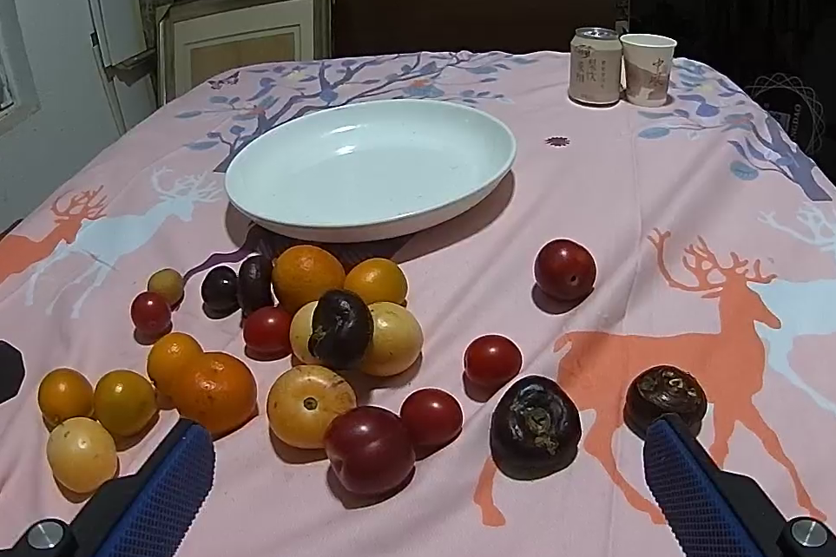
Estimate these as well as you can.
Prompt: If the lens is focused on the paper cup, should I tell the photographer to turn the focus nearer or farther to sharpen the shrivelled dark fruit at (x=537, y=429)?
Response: nearer

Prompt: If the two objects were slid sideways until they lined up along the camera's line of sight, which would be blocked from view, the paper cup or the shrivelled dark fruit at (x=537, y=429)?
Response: the paper cup

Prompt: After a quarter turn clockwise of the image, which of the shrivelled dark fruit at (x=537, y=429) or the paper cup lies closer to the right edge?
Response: the paper cup

